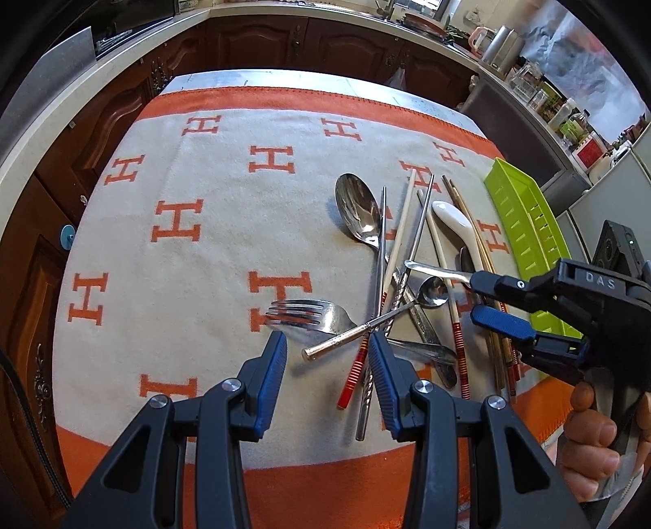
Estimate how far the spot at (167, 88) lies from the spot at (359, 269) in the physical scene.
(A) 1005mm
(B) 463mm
(B)
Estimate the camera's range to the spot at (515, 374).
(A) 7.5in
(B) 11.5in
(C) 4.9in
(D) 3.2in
(A)
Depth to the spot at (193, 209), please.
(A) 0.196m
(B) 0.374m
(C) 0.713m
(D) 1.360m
(A)
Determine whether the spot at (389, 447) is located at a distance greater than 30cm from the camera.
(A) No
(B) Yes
(A)
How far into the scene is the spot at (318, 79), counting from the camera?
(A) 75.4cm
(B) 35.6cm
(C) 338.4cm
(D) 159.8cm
(B)
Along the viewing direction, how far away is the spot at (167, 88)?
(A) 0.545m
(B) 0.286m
(B)
